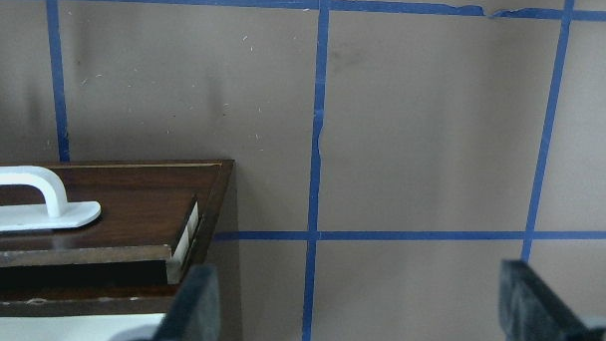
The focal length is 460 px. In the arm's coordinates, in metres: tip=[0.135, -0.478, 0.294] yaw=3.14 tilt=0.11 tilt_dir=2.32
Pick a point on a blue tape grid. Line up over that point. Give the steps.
Blue tape grid: pixel (528, 242)
Going straight down, the gripper lands at: (311, 107)
Gap right in the image ≈ 0.236 m
Gap up in the image ≈ -0.163 m
Image right, in the arm's axes = (cos(yaw), sin(yaw)) = (cos(3.14), sin(3.14)) = (-1.000, 0.002)
Image up, in the arm's axes = (-sin(yaw), cos(yaw)) = (-0.002, -1.000)
Move = gap right * image right + gap up * image up = 0.236 * (-1.000, 0.002) + (-0.163) * (-0.002, -1.000) = (-0.236, 0.163) m
Goal = tip + move = (0.135, -0.478) + (-0.236, 0.163) = (-0.101, -0.315) m
Distance to move = sqrt((-0.236)^2 + 0.163^2) = 0.287 m
Lined up already (within 0.02 m)? 0.287 >= 0.02, so no
